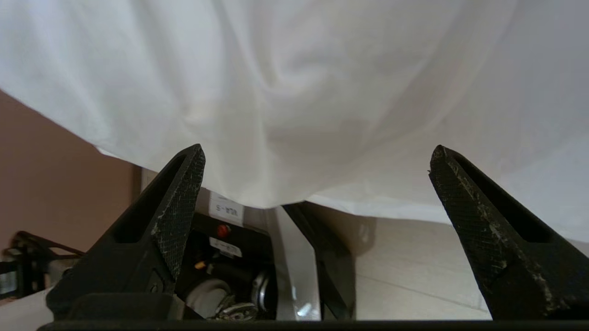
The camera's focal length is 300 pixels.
Input: The surface at <67, 196> — depth?
a: 22.0 inches
b: 41.2 inches
Output: b
Input: Judging by depth only, is the surface at <357, 227> nearer to the viewer than the surface at <298, 301>?
a: No
b: Yes
Output: a
Input: Would you say the surface at <32, 254> is behind the surface at <434, 310>, depth-wise, from the camera's view?
a: No
b: Yes
Output: a
Input: How far is the surface at <357, 227> to the surface at <400, 249>?
a: 8.6 inches
b: 4.7 inches
Output: b
Input: How far apart, point to point, are the surface at <67, 196> and the surface at <32, 254>?
a: 146.4 inches
b: 21.3 inches
c: 40.5 inches
d: 77.0 inches
Output: b
Input: Along the viewing direction, how far away is the surface at <422, 313>?
a: 40.7 inches
b: 28.3 inches
Output: b
